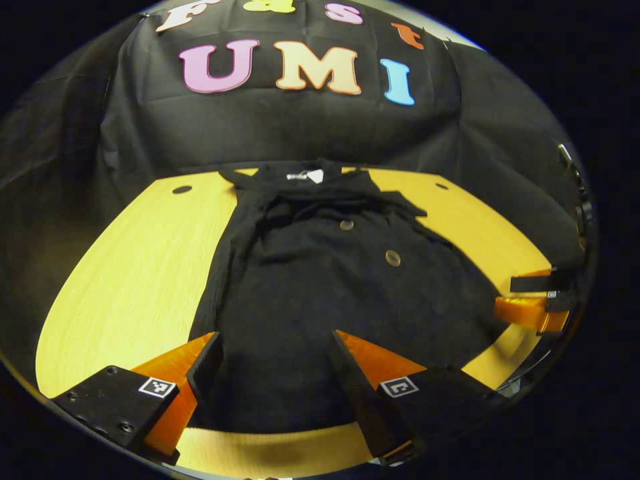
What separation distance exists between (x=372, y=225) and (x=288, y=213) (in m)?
0.13

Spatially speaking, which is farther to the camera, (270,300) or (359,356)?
(270,300)

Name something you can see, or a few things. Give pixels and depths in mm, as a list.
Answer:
- table (131, 280): 176 mm

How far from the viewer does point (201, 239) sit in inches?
10.25

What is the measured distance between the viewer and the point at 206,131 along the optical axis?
0.59 meters

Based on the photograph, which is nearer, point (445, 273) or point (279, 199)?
point (445, 273)

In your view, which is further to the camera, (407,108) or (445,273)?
(407,108)

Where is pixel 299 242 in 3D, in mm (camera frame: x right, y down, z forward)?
(-26, 3, 267)

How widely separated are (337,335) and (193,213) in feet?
1.07

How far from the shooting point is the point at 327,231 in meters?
0.29

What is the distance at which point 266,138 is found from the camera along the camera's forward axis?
0.66m

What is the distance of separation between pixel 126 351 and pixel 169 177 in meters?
0.80

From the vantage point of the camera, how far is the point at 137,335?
124 mm

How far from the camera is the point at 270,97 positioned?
0.56m

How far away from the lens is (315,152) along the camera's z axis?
734 mm

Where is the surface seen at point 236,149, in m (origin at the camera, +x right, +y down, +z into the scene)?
(-0.291, -0.382, 0.666)

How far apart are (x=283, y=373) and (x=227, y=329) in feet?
0.22

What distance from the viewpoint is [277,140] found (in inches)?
26.66
